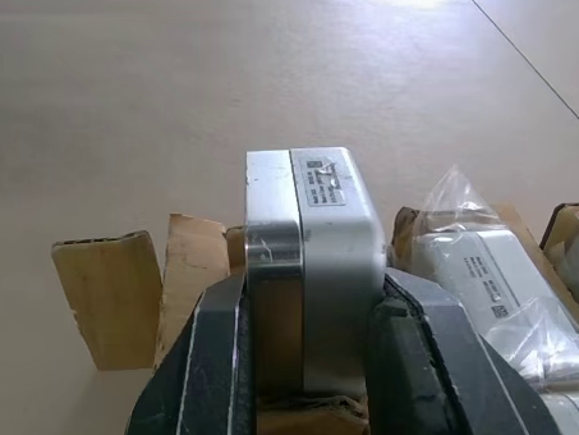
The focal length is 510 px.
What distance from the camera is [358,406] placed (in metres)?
0.10

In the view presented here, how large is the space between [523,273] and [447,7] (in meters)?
0.33

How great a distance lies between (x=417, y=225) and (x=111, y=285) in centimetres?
7.9

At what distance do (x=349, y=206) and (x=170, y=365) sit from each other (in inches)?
1.72

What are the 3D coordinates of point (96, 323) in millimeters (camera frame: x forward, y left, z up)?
(129, 51, -28)

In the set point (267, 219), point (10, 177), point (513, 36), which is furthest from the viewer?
point (513, 36)

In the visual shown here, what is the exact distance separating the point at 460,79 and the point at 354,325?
243mm

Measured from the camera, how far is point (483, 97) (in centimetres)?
28.0

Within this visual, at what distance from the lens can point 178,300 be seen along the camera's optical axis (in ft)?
0.39

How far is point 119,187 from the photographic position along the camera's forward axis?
205 mm

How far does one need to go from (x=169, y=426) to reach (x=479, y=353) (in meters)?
0.04

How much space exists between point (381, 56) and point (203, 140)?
5.50 inches

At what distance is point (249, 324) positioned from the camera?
3.26 inches

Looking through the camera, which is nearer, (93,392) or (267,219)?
(267,219)

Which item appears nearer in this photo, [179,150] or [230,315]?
[230,315]

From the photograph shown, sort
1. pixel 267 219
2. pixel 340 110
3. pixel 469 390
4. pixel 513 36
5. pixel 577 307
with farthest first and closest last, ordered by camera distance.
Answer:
pixel 513 36 > pixel 340 110 > pixel 577 307 > pixel 267 219 > pixel 469 390

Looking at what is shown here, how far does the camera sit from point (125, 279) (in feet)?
0.41

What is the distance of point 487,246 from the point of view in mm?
126

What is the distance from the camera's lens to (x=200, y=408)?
0.196 feet

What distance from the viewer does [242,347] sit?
0.07 meters

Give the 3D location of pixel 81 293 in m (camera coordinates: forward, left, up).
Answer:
(0.123, 0.052, -0.019)

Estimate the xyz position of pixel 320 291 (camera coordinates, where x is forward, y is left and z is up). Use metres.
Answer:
(0.088, -0.005, -0.013)
